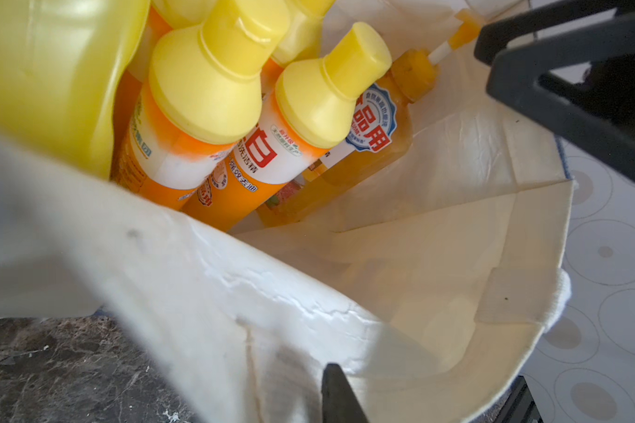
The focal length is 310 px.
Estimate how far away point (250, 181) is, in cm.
20.0
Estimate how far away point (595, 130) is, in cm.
11.1
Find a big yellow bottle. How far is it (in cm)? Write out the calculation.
Position in the image: (198, 107)
Edges: (149, 68), (260, 106)
Size in the image = sqrt((260 - 149)^2 + (106 - 68)^2) = 117 px
True size ≈ 4.9 cm
Depth = focal length * true size / size in the image = 310 * 4.9 / 117 = 13.0 cm
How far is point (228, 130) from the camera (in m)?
0.139
